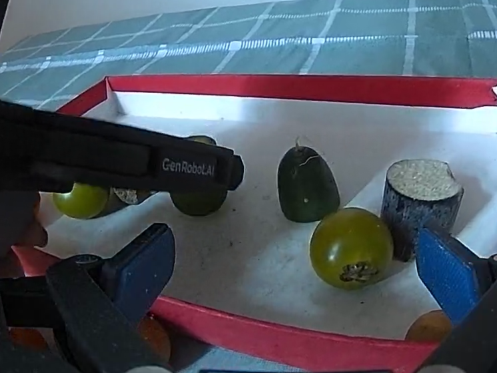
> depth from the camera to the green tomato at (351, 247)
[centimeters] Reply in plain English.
The camera is 18.9 cm from the green tomato at (351, 247).
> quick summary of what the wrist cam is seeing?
A gripper is over a shallow red-rimmed box with a white interior holding green round produce, a dark green cut piece and a grey cut cylinder, with a checked cloth behind it.
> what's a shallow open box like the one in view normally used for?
It's normally used to hold or carry a group of loose items.
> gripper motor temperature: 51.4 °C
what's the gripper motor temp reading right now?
The gripper motor is reading 51.4 °C.
